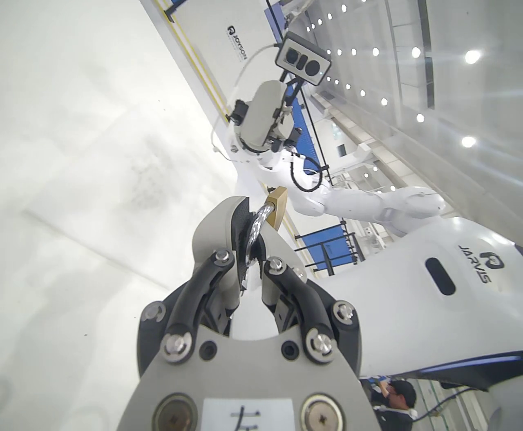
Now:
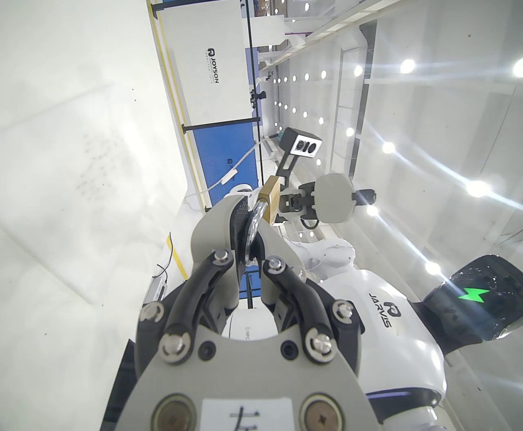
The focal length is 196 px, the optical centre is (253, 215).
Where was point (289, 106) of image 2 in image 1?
[332, 50]
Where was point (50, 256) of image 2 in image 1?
[126, 257]
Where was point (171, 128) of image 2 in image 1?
[206, 123]
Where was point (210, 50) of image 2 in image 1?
[230, 29]
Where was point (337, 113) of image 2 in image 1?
[394, 35]
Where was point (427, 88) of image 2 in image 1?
out of view
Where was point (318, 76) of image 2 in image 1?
[358, 2]
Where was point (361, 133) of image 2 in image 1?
[431, 49]
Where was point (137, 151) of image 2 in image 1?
[178, 154]
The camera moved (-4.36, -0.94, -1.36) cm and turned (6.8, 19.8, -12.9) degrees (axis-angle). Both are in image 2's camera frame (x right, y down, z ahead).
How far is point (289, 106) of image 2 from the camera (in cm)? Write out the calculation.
Same point in image 1: (332, 50)
Lens distortion: too large to triangulate
Depth: about 815.7 cm
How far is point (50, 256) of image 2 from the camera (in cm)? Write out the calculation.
Same point in image 1: (126, 257)
Lens distortion: too large to triangulate
Depth: about 18.2 cm
